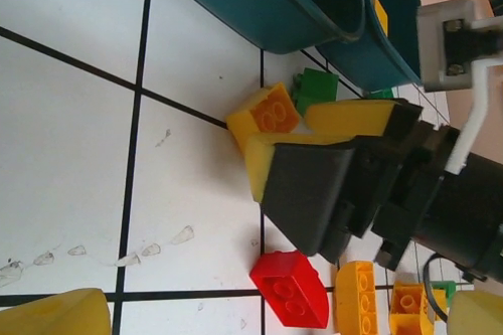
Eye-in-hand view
[request] Sliding the yellow lego @ x=356, y=313 straight sideways in the image until it meets the orange lego @ x=269, y=112, which direction would it travel: left or right?
[reply] left
[request] Pushing a blind up over this picture from the bottom, which disappears first: the orange lego @ x=269, y=112 or the red lego @ x=285, y=277?
[reply] the red lego
[request] Suppose the picture is shown in a mirror. Does the yellow lego @ x=356, y=313 then appear on the right?
[reply] no
